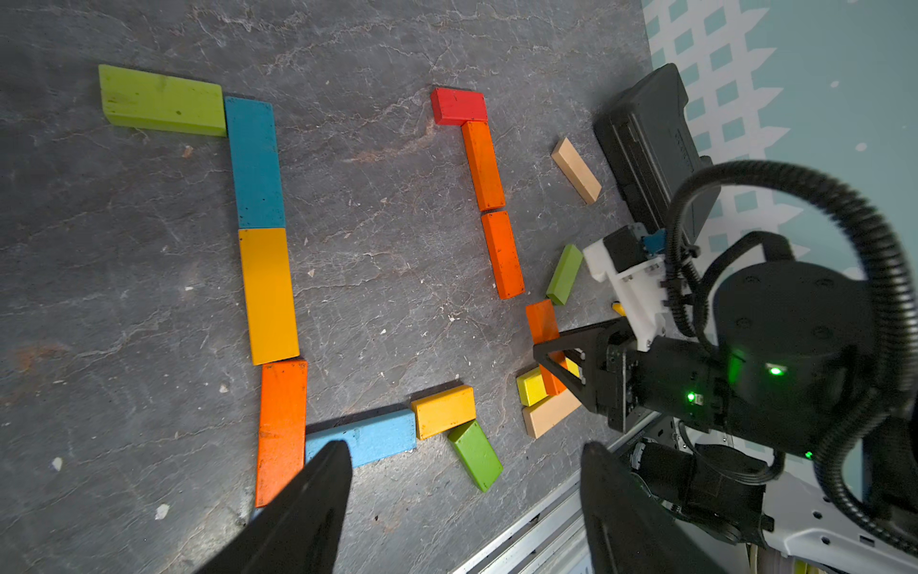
(1) Relative to my gripper, is the tan block on the left or the right?
Solution: right
(2) Along the approach vector, what's the offset from the TCP to the tan block?
Solution: 15.2 inches
(3) in the cam frame, jaws up or down toward the tan block
Solution: up
